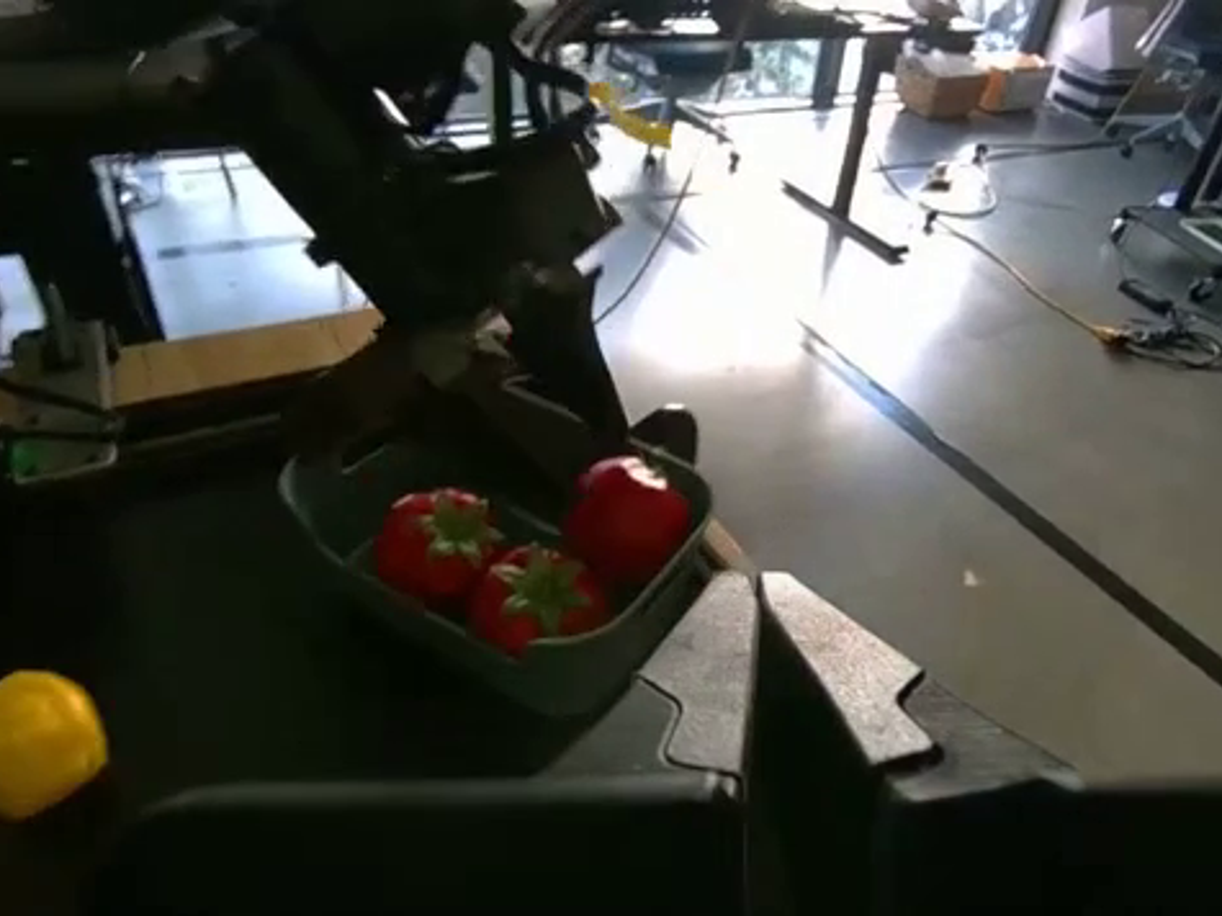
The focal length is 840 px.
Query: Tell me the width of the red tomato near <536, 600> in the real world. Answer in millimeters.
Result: 62mm
